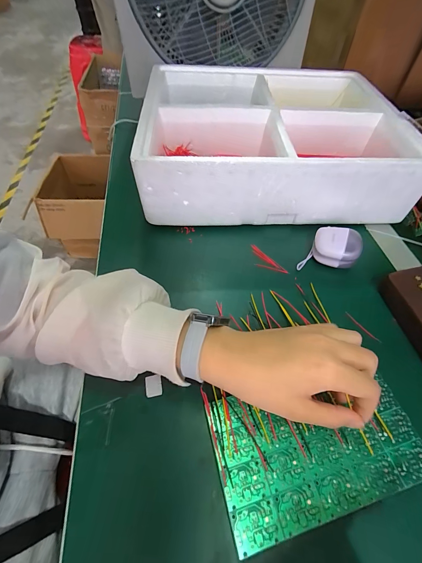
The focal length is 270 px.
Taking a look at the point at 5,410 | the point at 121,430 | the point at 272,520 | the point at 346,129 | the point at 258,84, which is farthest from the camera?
the point at 258,84

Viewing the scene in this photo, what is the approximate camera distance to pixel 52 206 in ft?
3.327

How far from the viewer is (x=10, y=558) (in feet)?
0.932

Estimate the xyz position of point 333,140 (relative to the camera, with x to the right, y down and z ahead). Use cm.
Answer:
(20.3, -23.4, 42.2)

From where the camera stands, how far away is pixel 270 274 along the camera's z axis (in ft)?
1.172

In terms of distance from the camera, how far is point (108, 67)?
129.4cm

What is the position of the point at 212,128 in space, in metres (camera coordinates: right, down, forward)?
(0.003, -0.243, 0.414)

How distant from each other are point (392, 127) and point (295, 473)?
47.5 centimetres

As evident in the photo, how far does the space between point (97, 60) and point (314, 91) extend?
4.409 ft

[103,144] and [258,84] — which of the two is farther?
[103,144]

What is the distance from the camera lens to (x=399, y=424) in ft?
0.761

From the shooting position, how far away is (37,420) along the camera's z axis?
0.340 metres

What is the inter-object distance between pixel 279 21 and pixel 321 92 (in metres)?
0.152

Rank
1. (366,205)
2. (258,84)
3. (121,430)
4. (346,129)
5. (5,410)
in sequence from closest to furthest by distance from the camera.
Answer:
(121,430) → (5,410) → (366,205) → (346,129) → (258,84)

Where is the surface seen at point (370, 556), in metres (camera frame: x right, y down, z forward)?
(0.120, 0.206, 0.198)

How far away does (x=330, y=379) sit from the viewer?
0.185 meters

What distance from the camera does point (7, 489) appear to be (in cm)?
31.3

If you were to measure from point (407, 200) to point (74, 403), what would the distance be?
53.9cm

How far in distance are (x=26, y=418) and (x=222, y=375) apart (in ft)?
0.904

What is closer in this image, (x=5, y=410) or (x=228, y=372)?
(x=228, y=372)

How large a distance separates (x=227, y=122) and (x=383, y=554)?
50.7 centimetres

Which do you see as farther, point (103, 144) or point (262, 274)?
point (103, 144)

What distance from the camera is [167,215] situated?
1.206 ft
